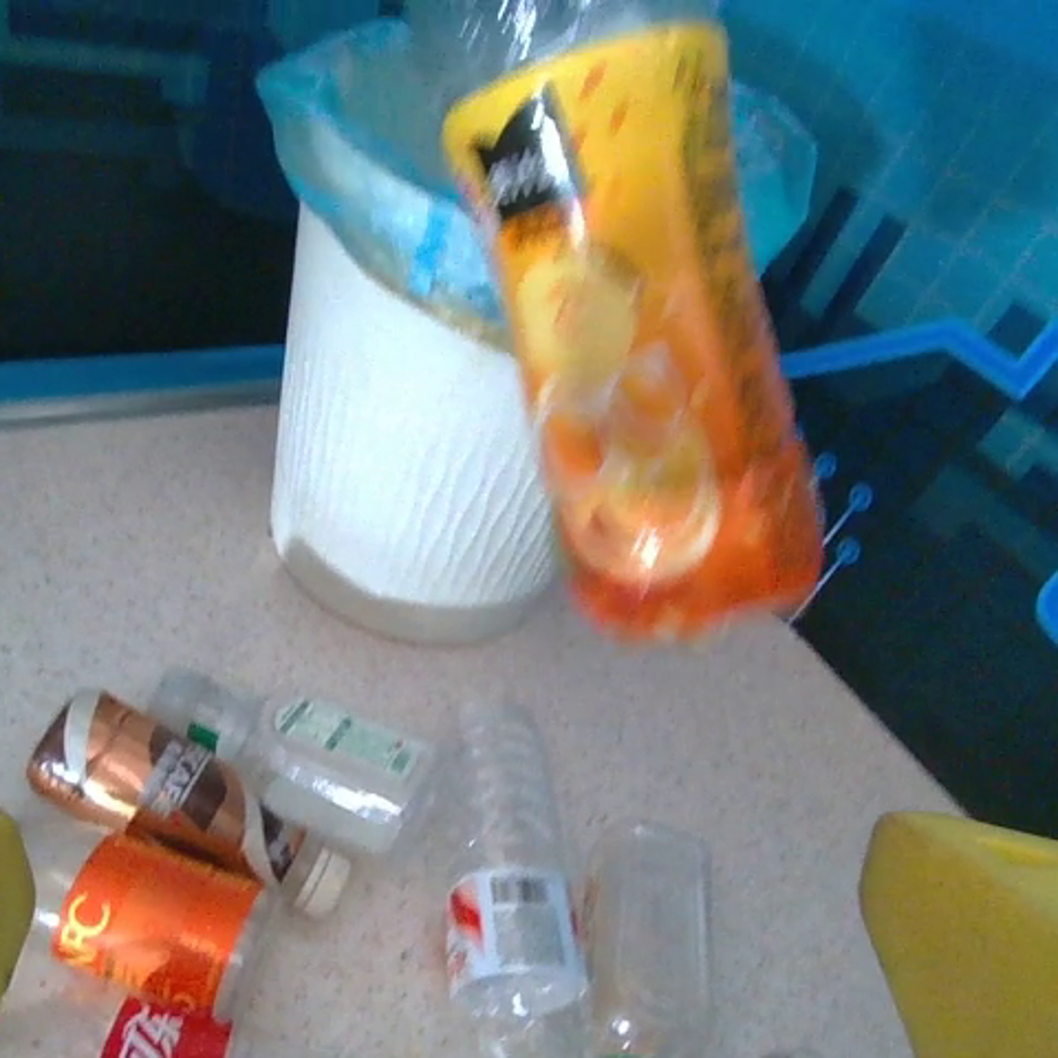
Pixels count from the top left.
Suppose someone insists the white-labelled bottle at [519, 975] is not closer to the camera than the orange-label bottle at [591, 155]. Are they right or wrong?
Right.

If the camera faces along -z, as in OpenGL, which would have the smaller z coordinate, the orange-label bottle at [591, 155] or the white-labelled bottle at [519, 975]?
The white-labelled bottle.

